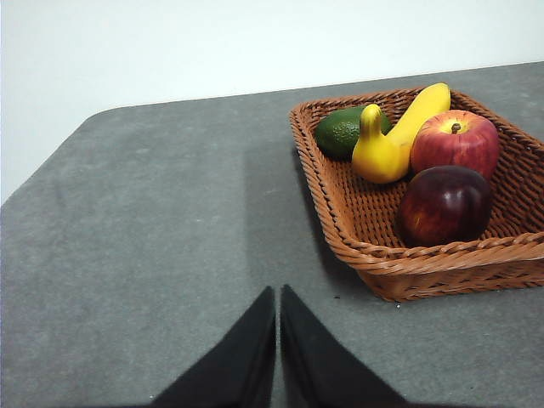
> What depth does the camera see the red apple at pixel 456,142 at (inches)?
12.2 in
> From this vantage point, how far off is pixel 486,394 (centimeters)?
20.9 cm
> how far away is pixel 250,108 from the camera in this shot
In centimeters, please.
64.0 cm
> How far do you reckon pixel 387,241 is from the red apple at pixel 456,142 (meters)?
0.097 m
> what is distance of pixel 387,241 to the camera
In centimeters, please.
30.9 cm
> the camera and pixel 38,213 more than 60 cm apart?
no
